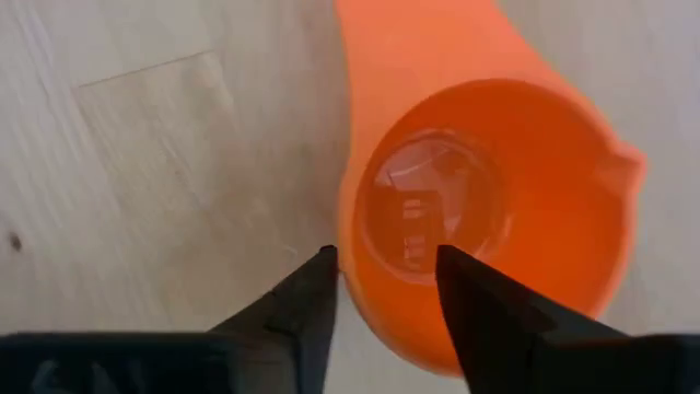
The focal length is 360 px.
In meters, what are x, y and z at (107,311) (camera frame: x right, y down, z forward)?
(-0.078, 0.036, 0.113)

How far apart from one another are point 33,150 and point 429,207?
12.4 centimetres

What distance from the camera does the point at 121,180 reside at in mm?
110

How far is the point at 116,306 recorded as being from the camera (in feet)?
0.371

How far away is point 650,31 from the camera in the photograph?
135 millimetres

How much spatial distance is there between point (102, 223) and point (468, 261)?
0.111 m

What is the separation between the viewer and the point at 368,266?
0.111m

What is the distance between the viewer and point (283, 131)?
4.61 inches

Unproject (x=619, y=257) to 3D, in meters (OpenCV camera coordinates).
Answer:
(0.073, 0.016, 0.096)

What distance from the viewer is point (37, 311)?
0.359ft

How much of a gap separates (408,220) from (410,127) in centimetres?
3.0

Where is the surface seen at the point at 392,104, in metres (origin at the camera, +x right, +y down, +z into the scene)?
(0.010, -0.024, 0.091)

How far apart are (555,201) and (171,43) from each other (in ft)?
0.420

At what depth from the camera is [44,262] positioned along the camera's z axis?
10.9 centimetres

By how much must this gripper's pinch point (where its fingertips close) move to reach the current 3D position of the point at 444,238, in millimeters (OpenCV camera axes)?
(21, -5, 12)

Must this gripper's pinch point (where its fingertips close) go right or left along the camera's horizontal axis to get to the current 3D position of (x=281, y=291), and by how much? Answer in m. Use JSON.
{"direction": "left", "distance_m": 0.025}

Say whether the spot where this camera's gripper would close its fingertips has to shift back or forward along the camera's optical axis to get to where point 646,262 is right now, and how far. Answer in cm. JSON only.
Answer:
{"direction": "forward", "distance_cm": 3.4}

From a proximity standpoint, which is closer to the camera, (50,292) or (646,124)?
(50,292)

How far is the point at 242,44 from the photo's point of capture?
0.113m

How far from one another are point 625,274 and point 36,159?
0.213 meters

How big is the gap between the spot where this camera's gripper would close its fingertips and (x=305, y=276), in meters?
0.035

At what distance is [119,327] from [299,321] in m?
0.087

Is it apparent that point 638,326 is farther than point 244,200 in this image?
Yes

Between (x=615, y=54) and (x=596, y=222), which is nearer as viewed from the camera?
(x=596, y=222)

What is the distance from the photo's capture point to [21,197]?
0.106 meters

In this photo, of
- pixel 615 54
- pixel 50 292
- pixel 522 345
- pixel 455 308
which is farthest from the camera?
pixel 615 54

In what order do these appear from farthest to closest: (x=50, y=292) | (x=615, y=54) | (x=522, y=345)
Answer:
(x=615, y=54), (x=50, y=292), (x=522, y=345)
